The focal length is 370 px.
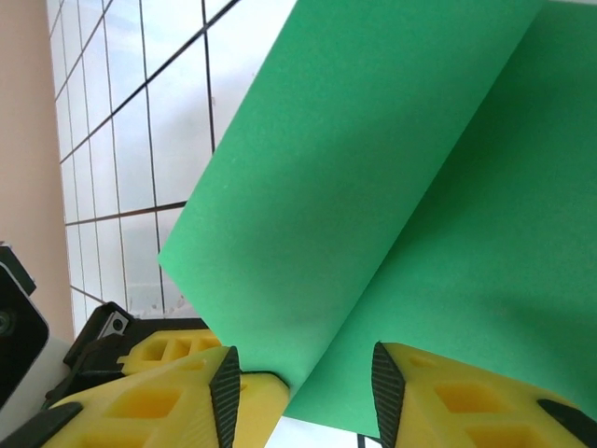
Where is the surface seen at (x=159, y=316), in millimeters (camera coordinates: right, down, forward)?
(-115, 74, 305)

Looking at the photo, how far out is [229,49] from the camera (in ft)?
0.646

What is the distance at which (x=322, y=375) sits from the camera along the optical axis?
0.160 metres

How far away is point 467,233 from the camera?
109 mm

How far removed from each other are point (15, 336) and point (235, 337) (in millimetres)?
84

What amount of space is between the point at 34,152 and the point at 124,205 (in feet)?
1.261

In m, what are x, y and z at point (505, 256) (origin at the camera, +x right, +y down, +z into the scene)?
(0.058, 0.008, 0.102)

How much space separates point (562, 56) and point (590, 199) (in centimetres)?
3.5

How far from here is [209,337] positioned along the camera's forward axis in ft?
0.495

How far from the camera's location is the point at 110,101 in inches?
14.48

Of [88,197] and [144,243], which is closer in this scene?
[144,243]

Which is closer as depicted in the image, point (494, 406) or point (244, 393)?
point (494, 406)

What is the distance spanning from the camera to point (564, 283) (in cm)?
9.2

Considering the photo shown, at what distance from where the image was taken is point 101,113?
1.299ft

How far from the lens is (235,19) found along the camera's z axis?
0.191m

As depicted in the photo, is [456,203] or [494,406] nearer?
[494,406]

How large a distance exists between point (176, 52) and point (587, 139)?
240 mm

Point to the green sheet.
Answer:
[373, 168]
